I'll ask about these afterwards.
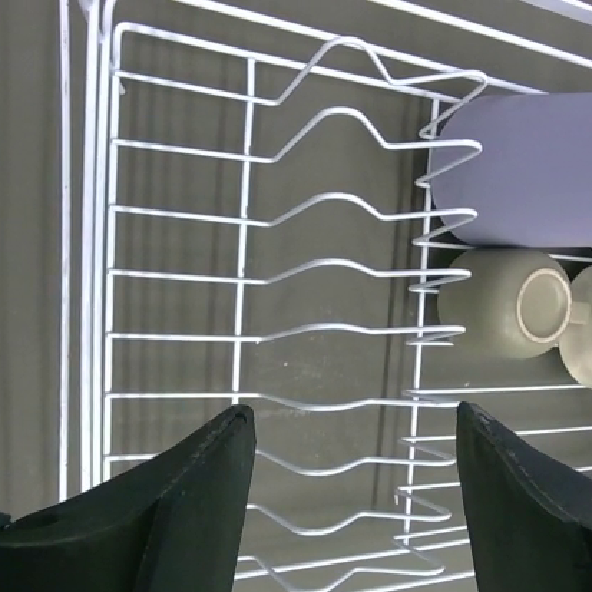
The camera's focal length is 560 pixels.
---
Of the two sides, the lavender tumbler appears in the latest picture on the right.
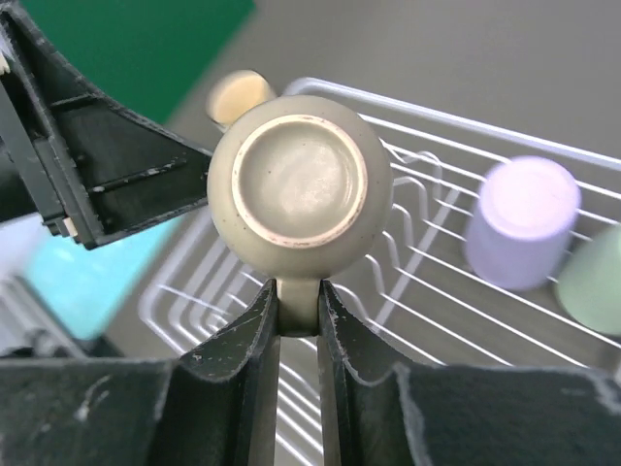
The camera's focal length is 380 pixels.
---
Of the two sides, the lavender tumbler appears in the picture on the right.
